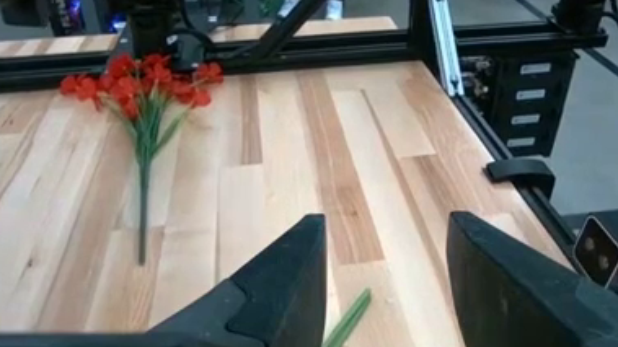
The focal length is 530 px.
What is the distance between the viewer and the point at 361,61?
721mm

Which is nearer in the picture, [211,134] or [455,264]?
[455,264]

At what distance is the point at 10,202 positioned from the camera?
0.503 meters

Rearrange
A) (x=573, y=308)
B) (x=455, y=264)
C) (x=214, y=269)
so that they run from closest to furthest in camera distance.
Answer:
(x=573, y=308)
(x=455, y=264)
(x=214, y=269)

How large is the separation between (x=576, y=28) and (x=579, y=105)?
184.4 cm

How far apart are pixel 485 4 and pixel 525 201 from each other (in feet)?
10.322

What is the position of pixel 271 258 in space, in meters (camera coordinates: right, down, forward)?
(-0.006, 0.013, 0.084)

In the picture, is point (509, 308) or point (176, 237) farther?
point (176, 237)

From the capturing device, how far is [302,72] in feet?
2.327

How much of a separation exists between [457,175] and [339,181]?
0.114 meters

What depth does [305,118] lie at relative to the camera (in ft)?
1.997

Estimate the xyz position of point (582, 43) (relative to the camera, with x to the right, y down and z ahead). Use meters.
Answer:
(0.397, -0.189, 0.728)

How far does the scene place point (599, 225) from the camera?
1.186ft

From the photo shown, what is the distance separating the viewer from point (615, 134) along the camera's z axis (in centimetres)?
213.3

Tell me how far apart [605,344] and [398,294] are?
344 millimetres

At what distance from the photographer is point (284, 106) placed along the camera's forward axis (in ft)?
2.077

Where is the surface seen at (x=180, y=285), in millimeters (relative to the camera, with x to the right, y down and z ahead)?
(-96, 84, 409)

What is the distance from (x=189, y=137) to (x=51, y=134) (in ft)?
0.514

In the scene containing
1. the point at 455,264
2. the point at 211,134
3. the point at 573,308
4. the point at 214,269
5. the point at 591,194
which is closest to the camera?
the point at 573,308

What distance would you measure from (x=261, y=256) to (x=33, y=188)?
1.654 feet

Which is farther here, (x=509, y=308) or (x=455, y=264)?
(x=455, y=264)

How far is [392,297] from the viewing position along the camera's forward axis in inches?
15.27

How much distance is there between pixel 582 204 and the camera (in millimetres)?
1788
